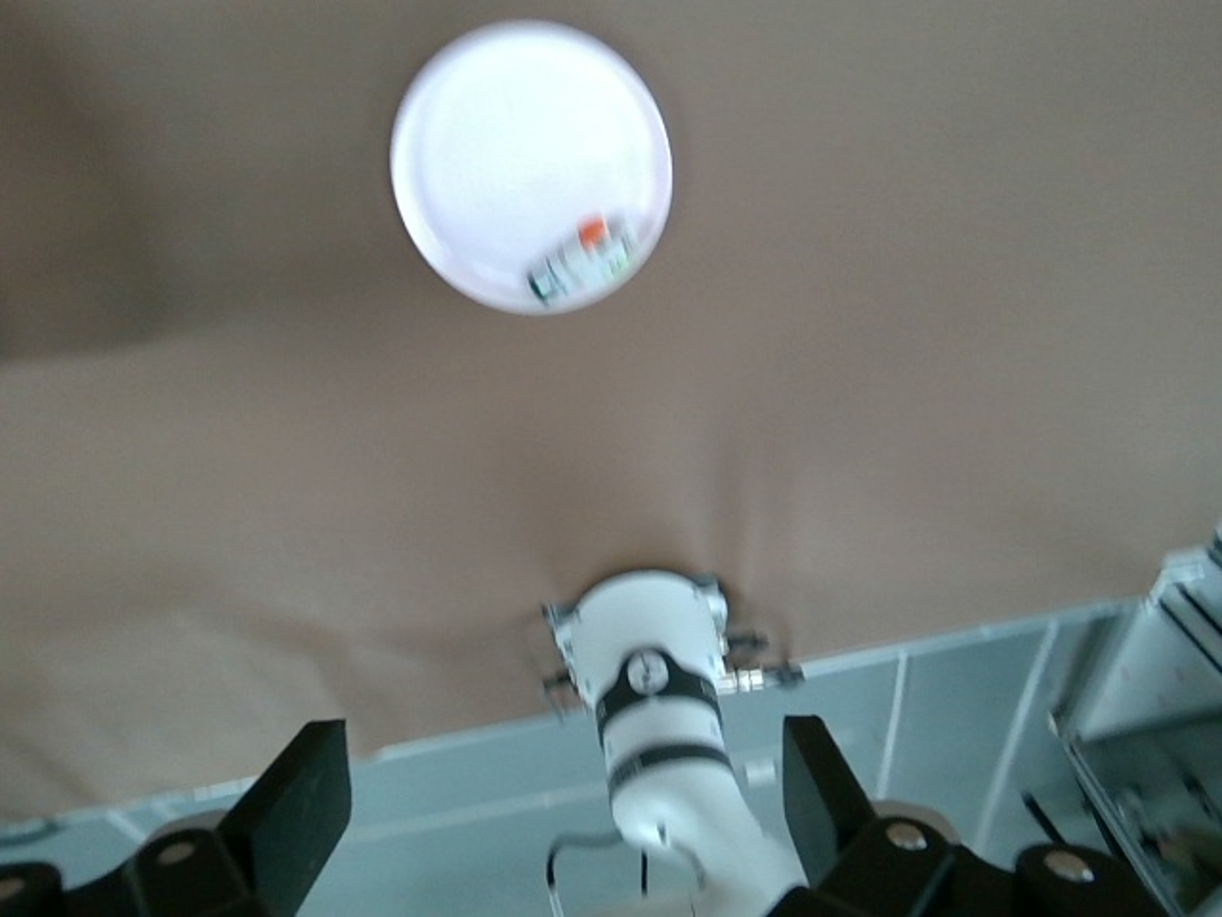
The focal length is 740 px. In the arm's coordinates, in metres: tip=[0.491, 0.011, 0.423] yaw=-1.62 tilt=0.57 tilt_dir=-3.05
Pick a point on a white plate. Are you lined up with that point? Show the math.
White plate: at (527, 138)
Where the gripper would land: (534, 152)
Offset right in the image ≈ -0.003 m
Offset up in the image ≈ 0.009 m
Image right, in the arm's axes = (cos(yaw), sin(yaw)) = (cos(-1.62), sin(-1.62)) = (-0.049, -0.999)
Image up, in the arm's axes = (-sin(yaw), cos(yaw)) = (0.999, -0.049)
Move = offset right * image right + offset up * image up = -0.003 * (-0.049, -0.999) + 0.009 * (0.999, -0.049) = (0.009, 0.003) m
Goal = tip + move = (0.491, 0.011) + (0.009, 0.003) = (0.500, 0.014) m
Length of the move = sqrt(0.009^2 + 0.003^2) = 0.009 m
Lined up (within 0.02 m)? 0.009 < 0.02, so yes
